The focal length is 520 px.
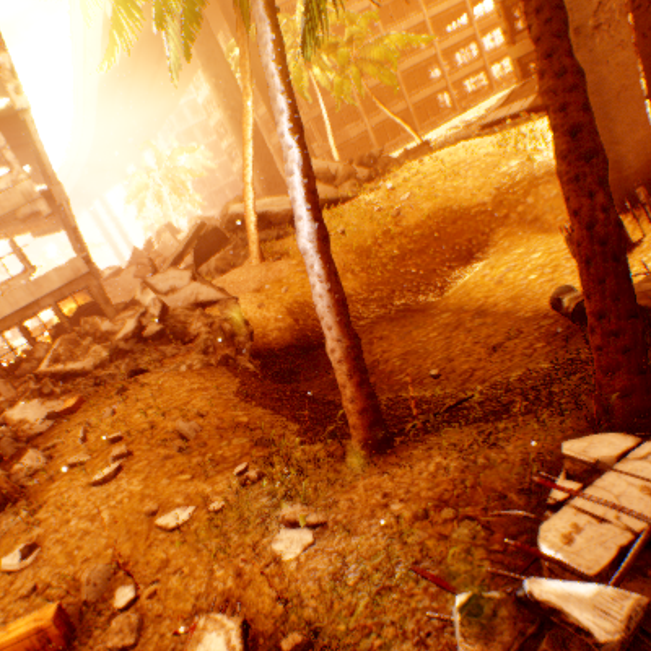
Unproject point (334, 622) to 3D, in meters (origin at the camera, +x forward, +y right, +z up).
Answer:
(4.06, 0.07, -2.44)

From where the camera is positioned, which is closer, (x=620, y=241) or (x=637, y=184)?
(x=620, y=241)

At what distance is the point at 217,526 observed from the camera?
5.52 metres

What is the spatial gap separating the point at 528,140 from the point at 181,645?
22.8 metres

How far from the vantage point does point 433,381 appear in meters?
10.3

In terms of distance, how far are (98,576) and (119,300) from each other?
26.5 meters

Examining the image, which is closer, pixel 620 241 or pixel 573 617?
pixel 573 617

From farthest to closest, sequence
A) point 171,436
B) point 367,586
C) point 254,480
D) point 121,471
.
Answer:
point 171,436 → point 121,471 → point 254,480 → point 367,586

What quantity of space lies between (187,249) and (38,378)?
905 cm

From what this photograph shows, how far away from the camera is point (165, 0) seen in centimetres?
1073

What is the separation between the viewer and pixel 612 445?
4.58 meters

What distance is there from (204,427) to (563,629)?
7.73m

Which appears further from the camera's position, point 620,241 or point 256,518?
point 256,518

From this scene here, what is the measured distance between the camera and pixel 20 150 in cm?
2312

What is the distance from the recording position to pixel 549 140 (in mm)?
21762

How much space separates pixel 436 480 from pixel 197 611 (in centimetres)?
273

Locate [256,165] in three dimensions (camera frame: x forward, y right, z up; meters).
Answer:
(35.00, -4.66, 10.28)

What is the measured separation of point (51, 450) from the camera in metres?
10.2

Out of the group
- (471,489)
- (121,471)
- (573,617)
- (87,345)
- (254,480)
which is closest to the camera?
(573,617)

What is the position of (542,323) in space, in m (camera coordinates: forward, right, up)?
(11.30, 4.49, -0.01)

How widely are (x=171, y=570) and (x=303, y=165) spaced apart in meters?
5.13

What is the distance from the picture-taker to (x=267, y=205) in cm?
2102

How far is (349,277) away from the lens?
1771 cm
